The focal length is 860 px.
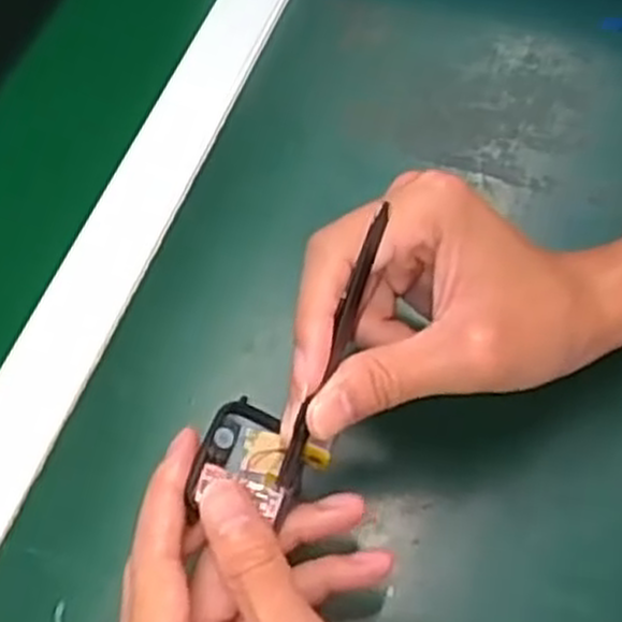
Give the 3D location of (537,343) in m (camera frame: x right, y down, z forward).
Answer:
(0.080, 0.009, 0.314)

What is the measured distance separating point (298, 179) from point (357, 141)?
39 mm

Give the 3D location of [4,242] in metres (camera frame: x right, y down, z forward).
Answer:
(-0.163, -0.038, 0.452)

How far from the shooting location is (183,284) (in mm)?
424

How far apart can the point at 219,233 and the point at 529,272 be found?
0.170 metres

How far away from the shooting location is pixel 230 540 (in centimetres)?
30.4

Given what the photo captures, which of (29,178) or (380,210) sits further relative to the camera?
(29,178)

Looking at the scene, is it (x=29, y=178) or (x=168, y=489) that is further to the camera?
(x=29, y=178)

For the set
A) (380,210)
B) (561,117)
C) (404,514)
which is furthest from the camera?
(561,117)

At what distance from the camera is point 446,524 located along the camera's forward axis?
377 mm

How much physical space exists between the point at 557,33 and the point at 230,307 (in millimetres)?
247

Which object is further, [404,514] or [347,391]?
[404,514]

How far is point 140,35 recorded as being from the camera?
0.537 metres

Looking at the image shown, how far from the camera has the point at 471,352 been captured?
0.303 meters

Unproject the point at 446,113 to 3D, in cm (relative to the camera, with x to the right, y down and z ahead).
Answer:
(7.4, -10.8, 45.9)

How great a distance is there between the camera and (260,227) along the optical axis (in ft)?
1.430

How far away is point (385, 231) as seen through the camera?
306 mm

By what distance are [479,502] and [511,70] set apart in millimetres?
233

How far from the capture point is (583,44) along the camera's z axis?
18.79 inches

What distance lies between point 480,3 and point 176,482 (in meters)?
0.337

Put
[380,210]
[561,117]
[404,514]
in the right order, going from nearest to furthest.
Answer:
[380,210], [404,514], [561,117]

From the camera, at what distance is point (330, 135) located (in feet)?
1.478
